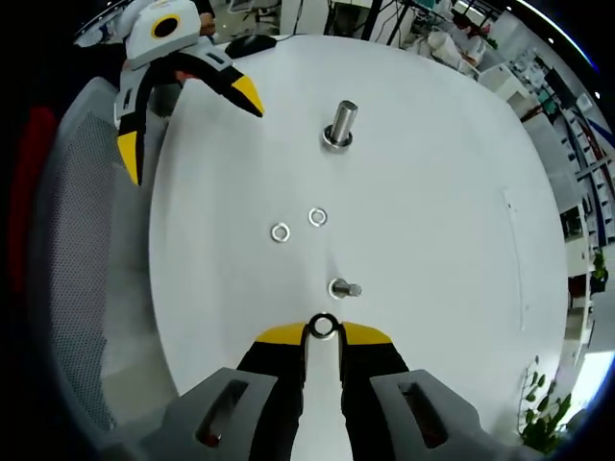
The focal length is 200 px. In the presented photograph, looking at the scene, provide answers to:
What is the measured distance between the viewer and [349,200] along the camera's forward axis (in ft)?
0.712

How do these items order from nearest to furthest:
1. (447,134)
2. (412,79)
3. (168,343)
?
(168,343), (447,134), (412,79)

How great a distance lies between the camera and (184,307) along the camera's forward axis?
0.172 meters

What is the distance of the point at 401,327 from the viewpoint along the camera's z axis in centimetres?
19.3

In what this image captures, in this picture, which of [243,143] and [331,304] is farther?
[243,143]

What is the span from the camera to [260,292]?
186 millimetres

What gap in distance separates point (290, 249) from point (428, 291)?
164 millimetres

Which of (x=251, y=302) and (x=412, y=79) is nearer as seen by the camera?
(x=251, y=302)

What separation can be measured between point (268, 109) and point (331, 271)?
22.6 cm

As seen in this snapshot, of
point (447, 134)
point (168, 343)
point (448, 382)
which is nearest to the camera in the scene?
point (168, 343)

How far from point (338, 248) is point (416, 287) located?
0.334 ft

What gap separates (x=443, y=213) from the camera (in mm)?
231

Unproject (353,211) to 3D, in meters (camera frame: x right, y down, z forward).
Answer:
(0.042, -0.025, 0.215)

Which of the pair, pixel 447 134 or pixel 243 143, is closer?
pixel 243 143

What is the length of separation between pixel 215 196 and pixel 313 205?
0.353 ft

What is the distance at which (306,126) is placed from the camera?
0.234m

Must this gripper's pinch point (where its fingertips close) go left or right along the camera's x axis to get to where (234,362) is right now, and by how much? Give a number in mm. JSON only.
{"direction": "left", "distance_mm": 84}

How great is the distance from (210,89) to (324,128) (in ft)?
0.682

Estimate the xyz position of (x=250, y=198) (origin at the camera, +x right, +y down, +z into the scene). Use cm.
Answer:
(-6.7, -3.8, 20.5)

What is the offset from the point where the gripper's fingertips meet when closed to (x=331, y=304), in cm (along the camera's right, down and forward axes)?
(1.2, 0.7, 6.5)

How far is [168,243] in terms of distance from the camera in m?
0.184

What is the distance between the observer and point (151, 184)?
20.0cm

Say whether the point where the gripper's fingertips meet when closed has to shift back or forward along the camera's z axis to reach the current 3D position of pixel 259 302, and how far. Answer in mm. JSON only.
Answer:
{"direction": "forward", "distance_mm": 58}

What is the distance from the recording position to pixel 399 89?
283 millimetres

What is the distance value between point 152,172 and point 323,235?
244mm

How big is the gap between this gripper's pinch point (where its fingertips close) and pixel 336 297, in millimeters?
68

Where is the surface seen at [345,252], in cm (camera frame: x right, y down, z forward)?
(3.2, 1.7, 20.4)
